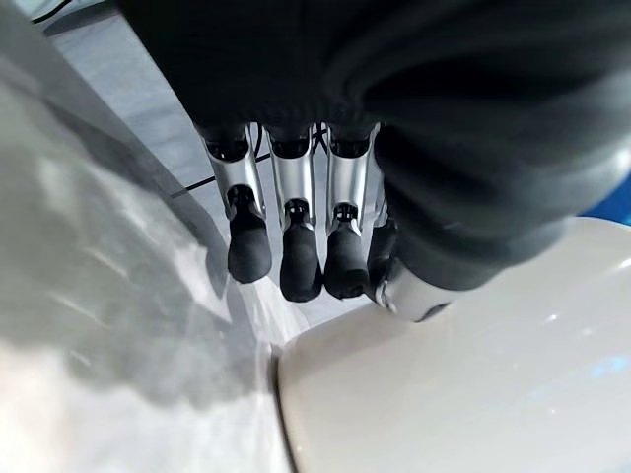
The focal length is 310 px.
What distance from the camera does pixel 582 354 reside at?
0.101 m

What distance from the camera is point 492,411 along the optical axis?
10.3 cm

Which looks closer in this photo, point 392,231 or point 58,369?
point 58,369

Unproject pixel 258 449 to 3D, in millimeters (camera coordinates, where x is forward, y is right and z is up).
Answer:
(105, -22, -67)

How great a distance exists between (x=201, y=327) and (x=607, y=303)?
0.132 m

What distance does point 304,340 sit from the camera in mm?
144

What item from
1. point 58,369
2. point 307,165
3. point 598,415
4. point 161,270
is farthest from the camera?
point 307,165

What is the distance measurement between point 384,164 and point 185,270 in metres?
0.061

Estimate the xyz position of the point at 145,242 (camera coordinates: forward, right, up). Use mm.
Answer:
(68, -39, 3)

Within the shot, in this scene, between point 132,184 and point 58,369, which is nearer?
point 58,369

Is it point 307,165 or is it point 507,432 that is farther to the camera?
point 307,165

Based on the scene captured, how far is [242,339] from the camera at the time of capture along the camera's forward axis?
0.124m

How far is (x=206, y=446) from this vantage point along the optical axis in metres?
0.075

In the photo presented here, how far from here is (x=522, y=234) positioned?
2.53 inches

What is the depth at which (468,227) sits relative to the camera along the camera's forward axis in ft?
0.209

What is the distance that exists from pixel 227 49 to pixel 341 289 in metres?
0.099

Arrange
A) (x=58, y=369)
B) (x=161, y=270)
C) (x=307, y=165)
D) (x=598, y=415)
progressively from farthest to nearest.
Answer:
(x=307, y=165) > (x=598, y=415) > (x=161, y=270) > (x=58, y=369)

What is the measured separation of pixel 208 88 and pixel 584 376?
5.46 inches

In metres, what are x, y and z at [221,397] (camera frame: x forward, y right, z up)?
(0.089, -0.029, -0.041)

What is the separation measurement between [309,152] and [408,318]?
85 millimetres

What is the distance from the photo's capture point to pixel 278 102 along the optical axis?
0.231 ft

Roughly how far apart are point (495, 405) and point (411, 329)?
3.6 centimetres

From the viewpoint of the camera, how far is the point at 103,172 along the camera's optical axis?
0.256 feet
